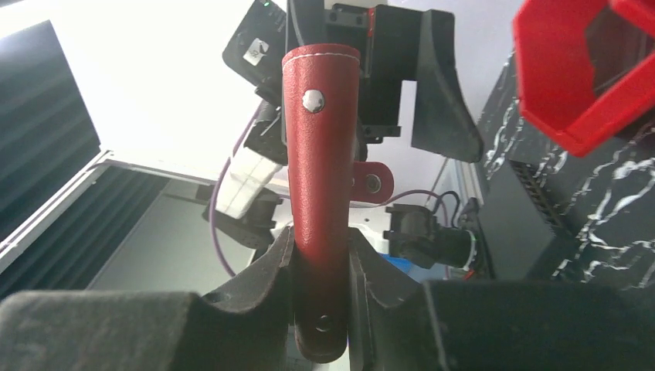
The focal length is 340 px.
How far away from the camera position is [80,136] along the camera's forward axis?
2.484m

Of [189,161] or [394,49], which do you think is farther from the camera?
[189,161]

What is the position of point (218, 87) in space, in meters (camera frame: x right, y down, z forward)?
(-0.254, -0.234, 0.771)

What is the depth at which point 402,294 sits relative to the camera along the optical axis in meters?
0.072

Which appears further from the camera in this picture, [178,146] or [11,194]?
[11,194]

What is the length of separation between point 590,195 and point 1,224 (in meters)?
2.814

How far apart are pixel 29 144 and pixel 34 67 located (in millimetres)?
467

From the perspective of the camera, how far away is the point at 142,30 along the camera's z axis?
27.72 inches

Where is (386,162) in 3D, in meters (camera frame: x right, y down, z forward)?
(0.147, -0.066, 0.845)

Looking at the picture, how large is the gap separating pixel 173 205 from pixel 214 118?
276.5 cm

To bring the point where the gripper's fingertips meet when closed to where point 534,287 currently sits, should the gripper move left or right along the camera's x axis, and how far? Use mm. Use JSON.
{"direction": "right", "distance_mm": 23}

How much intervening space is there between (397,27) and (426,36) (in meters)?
0.022

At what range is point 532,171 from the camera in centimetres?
42.5

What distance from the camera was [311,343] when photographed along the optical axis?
0.118 metres

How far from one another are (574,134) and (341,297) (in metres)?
0.296

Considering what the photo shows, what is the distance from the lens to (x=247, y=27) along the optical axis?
0.280m

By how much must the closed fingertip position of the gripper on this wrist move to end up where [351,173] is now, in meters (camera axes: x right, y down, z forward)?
(0.010, -0.024, -0.039)

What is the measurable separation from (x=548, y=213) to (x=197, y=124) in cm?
77.9

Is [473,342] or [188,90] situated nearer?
[473,342]

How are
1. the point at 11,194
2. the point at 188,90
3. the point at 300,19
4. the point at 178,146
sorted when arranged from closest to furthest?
the point at 300,19 → the point at 188,90 → the point at 178,146 → the point at 11,194

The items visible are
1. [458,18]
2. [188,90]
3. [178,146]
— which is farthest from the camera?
[178,146]

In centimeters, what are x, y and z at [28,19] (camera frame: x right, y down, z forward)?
(-159.6, -90.0, 176.8)

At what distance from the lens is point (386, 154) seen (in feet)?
2.726

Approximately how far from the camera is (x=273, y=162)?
0.406 metres

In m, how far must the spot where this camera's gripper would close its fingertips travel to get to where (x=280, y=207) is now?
0.426

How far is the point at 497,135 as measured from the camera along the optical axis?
1.822ft

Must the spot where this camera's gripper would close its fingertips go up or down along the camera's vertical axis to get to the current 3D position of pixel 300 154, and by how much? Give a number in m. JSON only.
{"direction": "up", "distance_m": 0.030}
